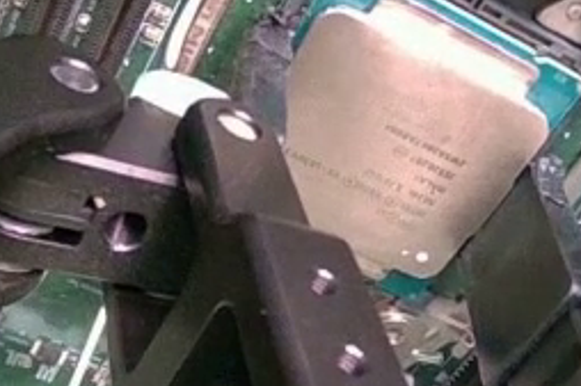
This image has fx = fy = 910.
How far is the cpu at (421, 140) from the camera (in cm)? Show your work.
Physical span ≈ 4.2 cm
Opposite edges: (289, 67), (509, 189)
Apparent span = √((509 - 289)² + (189 - 67)²) = 252 px
Distance = focal length · physical span / apparent span = 910 · 4.2 / 252 = 15.2 cm
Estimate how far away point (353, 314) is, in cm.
8.2
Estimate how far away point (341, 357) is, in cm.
7.7
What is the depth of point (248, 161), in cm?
10.1
